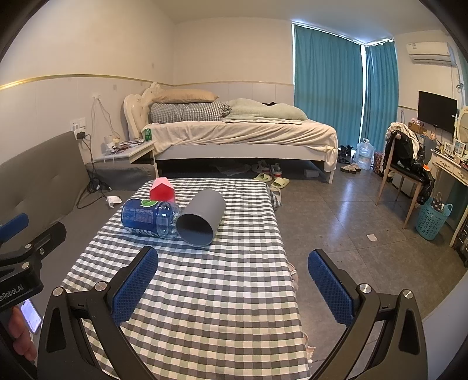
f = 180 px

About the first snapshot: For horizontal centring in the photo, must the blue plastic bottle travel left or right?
right

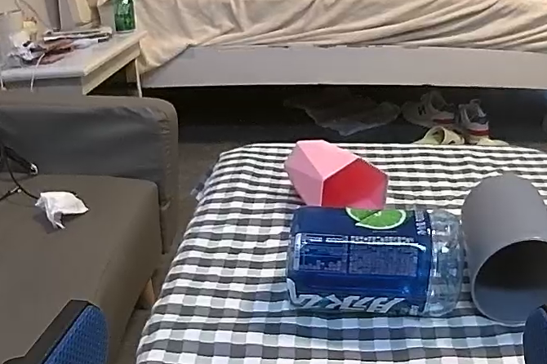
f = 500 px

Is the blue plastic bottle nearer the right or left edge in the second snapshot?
right

